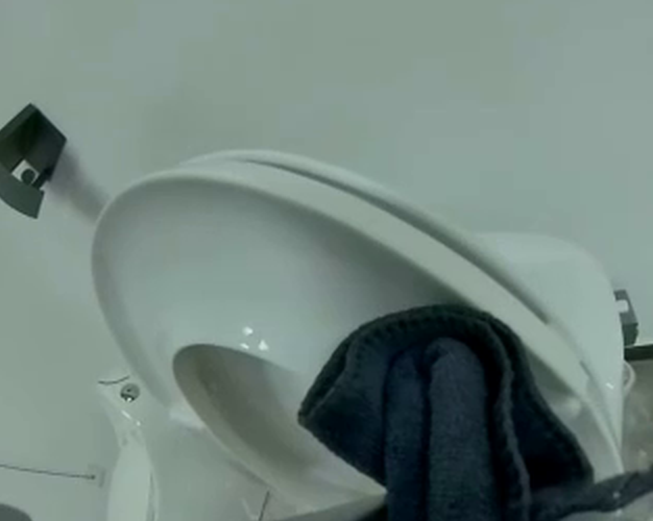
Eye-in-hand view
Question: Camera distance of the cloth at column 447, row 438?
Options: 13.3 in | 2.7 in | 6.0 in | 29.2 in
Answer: 2.7 in

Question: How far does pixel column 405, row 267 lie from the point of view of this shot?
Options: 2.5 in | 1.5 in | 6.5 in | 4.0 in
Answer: 4.0 in

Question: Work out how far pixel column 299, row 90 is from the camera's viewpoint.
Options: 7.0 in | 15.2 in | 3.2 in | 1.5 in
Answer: 15.2 in

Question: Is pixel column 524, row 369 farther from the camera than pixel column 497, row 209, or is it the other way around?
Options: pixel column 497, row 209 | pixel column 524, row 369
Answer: pixel column 497, row 209

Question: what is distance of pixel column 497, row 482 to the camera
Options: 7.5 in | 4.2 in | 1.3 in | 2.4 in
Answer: 2.4 in

